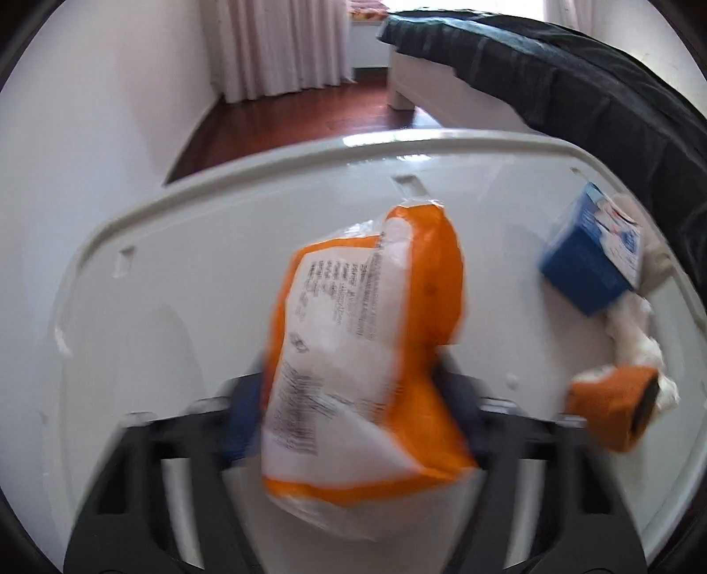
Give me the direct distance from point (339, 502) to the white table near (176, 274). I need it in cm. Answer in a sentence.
From point (339, 502) to the white table near (176, 274) it is 15.9 centimetres.
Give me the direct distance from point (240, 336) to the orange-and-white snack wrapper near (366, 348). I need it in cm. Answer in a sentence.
From point (240, 336) to the orange-and-white snack wrapper near (366, 348) it is 7.8 centimetres.
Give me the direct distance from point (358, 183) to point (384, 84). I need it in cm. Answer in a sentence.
From point (358, 183) to point (384, 84) it is 174.3 centimetres.
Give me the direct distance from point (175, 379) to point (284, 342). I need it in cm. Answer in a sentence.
From point (175, 379) to point (284, 342) it is 8.1 centimetres.
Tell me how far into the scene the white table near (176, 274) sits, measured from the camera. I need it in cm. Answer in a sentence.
Seen from the camera, the white table near (176, 274) lies at a depth of 15.0 centimetres.
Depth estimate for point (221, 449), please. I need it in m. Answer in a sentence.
From the lens, point (221, 449) is about 0.061 metres away.
